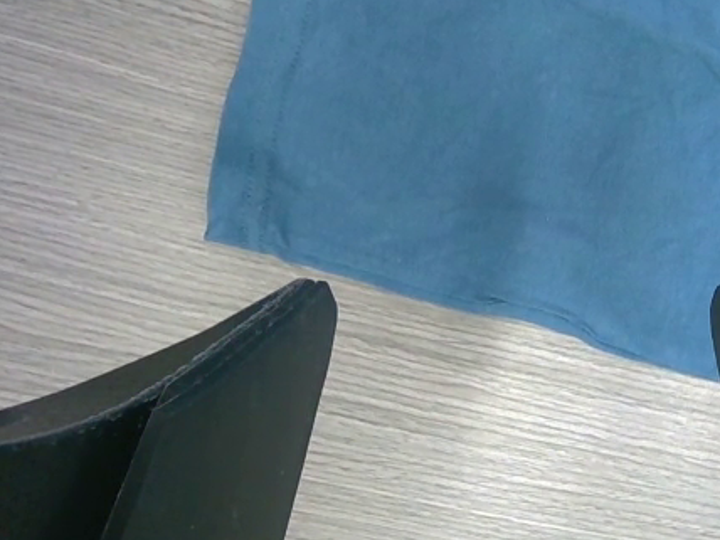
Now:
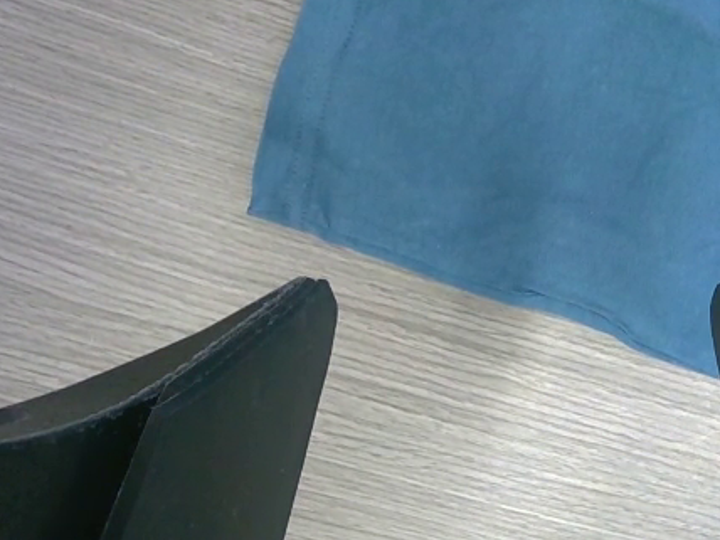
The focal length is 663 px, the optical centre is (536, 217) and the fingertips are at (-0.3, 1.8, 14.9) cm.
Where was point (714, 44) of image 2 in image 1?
[659, 45]
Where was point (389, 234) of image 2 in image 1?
[349, 251]
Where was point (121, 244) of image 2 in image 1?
[77, 274]
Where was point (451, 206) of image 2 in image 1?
[409, 219]
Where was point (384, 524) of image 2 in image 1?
[357, 536]
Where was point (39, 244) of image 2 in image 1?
out of view
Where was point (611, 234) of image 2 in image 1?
[569, 238]
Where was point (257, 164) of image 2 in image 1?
[210, 188]
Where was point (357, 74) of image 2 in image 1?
[307, 94]
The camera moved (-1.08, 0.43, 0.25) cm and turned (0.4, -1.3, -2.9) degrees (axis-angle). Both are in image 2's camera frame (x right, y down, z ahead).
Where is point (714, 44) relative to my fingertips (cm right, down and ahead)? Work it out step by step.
Match in image 1: (659, 45)
Lens distortion: small
Without the rotation = (659, 45) rotated by (-0.4, 1.3, 2.9) degrees = (683, 56)
Disparity in x = 683 - 714 = -31 px
Pixels from centre = 683 - 536 = 147 px
Depth = (focal length × move right - pixels from centre × move ahead) / disparity = (663 × (-1.08) - 147 × 0.25) / (-31) = (-716.04 - 36.75) / (-31) = -752.79 / (-31) = 24.3 cm
Right of the camera = (x - centre x) × depth / focal length = (714 - 536) × 24.3 / 663 = 6.5 cm
Down from the camera = (y - centre y) × depth / focal length = (44 - 217) × 24.3 / 663 = -6.3 cm
Offset = (right, down, depth) - fingertips = (6.5, -6.3, 24.3) - (-0.3, 1.8, 14.9) = (6.8, -8.1, 9.4) cm
Would the fingertips close on that exact spot? no
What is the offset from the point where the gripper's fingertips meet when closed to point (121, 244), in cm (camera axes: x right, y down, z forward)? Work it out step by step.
Match in image 1: (77, 274)
Lens distortion: small, but the parallax is too slight for a reliable depth
Depth by eye ≈ 23.2 cm
Right of the camera ≈ -14.7 cm
Down from the camera ≈ 1.0 cm
Offset = (right, down, depth) - fingertips = (-14.7, 1.0, 23.2) - (-0.3, 1.8, 14.9) = (-14.4, -0.8, 8.3) cm
Would the fingertips close on that exact spot? no
